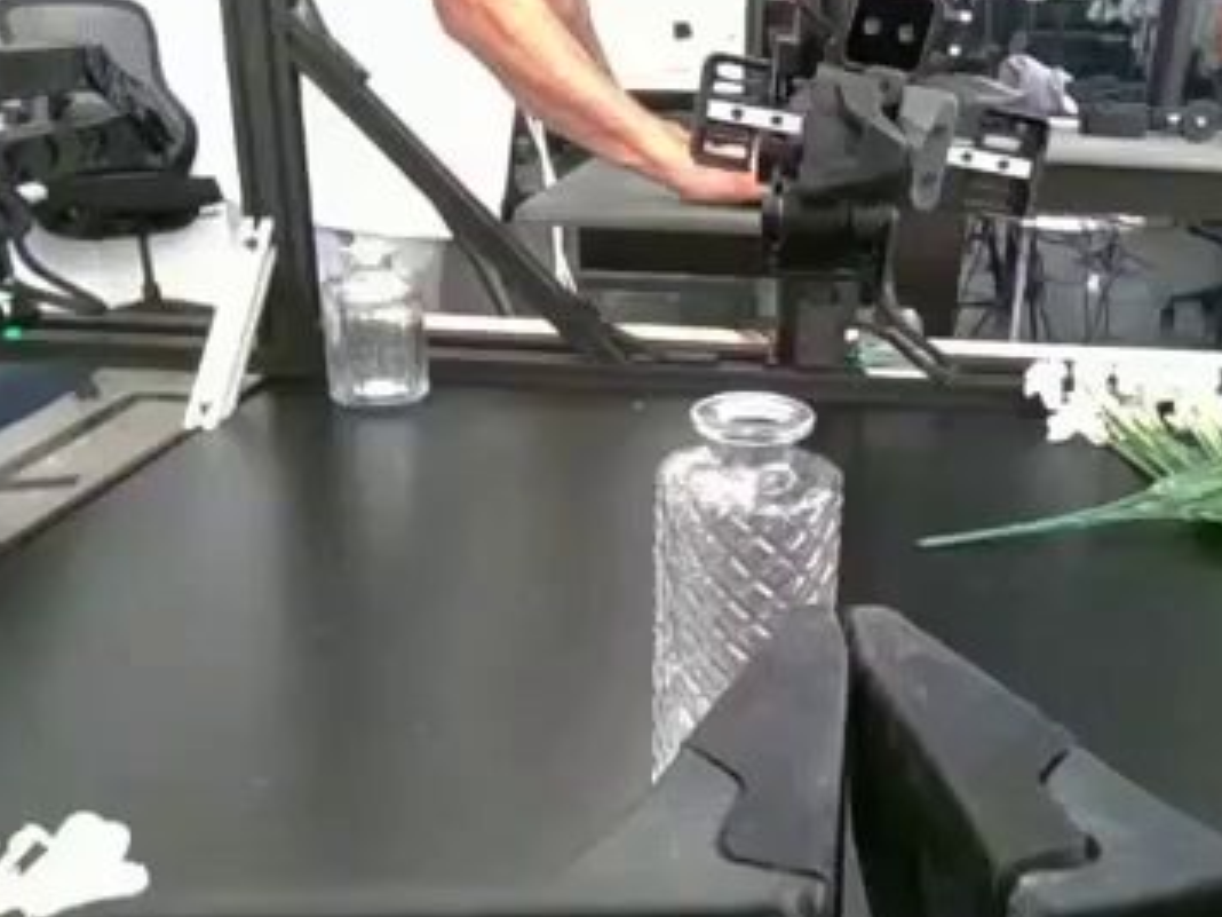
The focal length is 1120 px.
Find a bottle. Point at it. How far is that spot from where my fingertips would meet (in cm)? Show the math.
Where the fingertips would meet: pixel (862, 651), depth ~ 10.9 cm
Bottle: pixel (372, 300), depth ~ 68.8 cm
Ahead = object depth - fingertip depth = 68.8 - 10.9 = 57.9 cm
Right of the fingertips ~ -24.7 cm
Down from the fingertips ~ -11.8 cm
Straight-line distance = sqrt(ahead**2 + right**2 + down**2) = sqrt(57.9**2 + (-24.7)**2 + (-11.8)**2) = 64.0 cm
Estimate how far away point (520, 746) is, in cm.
38.2
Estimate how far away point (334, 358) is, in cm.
70.3
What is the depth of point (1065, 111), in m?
1.206
